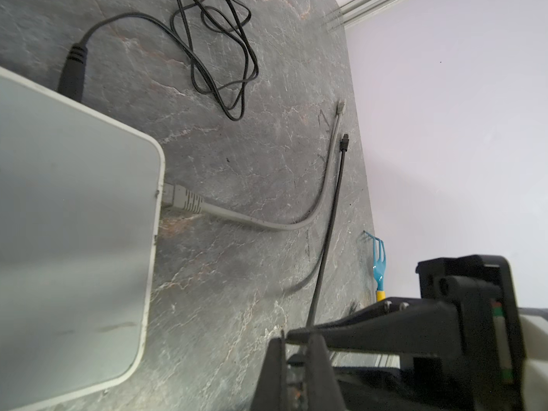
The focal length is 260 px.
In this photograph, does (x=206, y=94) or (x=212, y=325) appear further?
(x=206, y=94)

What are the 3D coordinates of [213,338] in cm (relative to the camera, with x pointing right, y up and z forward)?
(-4.0, -8.4, 17.8)

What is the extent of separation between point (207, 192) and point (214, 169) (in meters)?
0.019

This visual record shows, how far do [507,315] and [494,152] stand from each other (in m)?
0.595

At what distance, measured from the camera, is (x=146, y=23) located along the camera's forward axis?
0.167 meters

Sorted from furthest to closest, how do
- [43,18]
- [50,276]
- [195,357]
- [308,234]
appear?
[308,234] > [195,357] > [43,18] > [50,276]

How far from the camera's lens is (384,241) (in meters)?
0.677

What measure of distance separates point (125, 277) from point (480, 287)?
156 mm

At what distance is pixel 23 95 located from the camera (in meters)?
0.097

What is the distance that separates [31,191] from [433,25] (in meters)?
0.760

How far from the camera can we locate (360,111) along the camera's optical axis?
2.222ft

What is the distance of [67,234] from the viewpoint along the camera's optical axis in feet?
0.335

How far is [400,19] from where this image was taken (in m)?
0.608

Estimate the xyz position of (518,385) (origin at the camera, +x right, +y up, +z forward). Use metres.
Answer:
(0.099, -0.068, 0.099)

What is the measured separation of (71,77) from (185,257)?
0.102 metres

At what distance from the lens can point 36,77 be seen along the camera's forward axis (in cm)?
11.9

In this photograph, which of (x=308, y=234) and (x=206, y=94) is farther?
(x=308, y=234)

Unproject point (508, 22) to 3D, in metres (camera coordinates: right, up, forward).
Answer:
(0.484, 0.353, 0.506)

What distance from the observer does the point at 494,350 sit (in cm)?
10.3

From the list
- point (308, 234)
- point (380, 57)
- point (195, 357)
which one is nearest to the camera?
point (195, 357)

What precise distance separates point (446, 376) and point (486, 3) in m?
0.724

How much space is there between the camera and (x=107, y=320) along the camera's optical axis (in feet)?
0.361
